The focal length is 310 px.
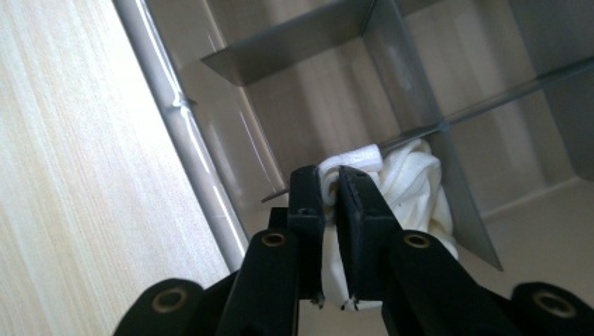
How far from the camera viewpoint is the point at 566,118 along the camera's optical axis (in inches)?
5.79

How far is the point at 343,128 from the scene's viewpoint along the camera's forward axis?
0.536 feet

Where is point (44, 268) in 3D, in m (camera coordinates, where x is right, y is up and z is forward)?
(-0.147, -0.059, 0.176)

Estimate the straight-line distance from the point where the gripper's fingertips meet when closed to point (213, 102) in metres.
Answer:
0.050

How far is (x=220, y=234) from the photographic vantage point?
0.088 meters

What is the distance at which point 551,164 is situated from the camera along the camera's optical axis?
15.6 centimetres

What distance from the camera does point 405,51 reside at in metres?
0.116

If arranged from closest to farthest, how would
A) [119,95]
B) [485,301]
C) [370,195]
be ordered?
[485,301], [370,195], [119,95]

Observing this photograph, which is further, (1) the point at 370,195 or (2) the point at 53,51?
(2) the point at 53,51

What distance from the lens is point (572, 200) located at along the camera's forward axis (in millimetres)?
145

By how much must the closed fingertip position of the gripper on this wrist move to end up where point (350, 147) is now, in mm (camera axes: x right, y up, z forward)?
(20, 17, 52)

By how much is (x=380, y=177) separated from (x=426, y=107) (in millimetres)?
39

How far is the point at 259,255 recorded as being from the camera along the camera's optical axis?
6.2cm

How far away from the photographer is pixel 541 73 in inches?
5.98

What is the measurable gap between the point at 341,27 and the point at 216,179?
95 mm

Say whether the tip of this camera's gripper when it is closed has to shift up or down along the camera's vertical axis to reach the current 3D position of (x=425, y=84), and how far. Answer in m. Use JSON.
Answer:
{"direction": "up", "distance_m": 0.037}

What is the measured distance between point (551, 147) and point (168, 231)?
0.686ft

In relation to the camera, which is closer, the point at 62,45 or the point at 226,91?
the point at 226,91

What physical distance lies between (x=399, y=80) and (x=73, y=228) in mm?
193

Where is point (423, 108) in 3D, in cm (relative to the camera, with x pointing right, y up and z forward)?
(5.1, 2.4, 12.2)

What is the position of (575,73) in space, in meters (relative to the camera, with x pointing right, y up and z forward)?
(0.112, 0.038, 0.121)

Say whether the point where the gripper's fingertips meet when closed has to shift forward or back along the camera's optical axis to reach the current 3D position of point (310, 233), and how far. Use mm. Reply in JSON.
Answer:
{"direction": "back", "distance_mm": 39}

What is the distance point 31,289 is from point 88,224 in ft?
0.173

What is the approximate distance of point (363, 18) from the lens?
0.139 metres

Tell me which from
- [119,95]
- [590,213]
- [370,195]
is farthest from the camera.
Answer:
[119,95]

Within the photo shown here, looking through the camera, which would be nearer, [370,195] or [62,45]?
[370,195]

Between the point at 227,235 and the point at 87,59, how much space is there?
0.150 meters
